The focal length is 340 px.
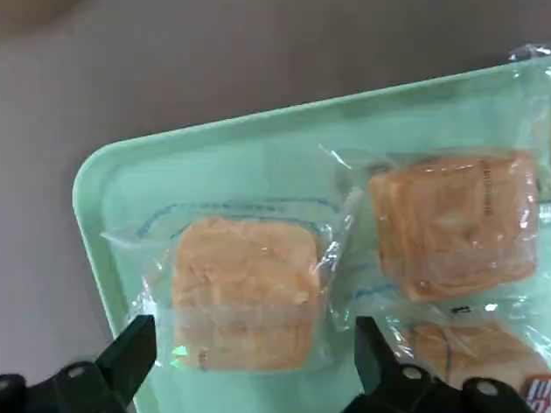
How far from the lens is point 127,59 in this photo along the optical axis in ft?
0.641

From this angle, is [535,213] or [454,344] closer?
[535,213]

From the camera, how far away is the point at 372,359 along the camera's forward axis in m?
0.111

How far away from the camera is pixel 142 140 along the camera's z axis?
19.5 centimetres

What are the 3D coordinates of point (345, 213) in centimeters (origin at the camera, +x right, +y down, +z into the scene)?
(4.3, 0.5, 21.2)

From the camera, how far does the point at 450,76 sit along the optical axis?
197mm

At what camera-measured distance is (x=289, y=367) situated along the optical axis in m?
0.181

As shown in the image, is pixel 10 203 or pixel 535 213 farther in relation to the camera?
pixel 10 203

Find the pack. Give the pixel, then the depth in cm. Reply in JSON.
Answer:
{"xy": [243, 294], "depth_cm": 17.2}

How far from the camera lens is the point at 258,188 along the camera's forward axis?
207 mm

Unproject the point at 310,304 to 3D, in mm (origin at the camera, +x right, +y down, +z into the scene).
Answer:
(18, 51, 175)

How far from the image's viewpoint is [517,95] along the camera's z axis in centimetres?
20.4

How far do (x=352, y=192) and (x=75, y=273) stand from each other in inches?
7.12

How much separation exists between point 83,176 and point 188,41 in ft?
0.326

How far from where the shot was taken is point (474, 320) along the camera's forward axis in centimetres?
21.1

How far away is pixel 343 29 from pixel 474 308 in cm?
19.3

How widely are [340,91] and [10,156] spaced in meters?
0.200
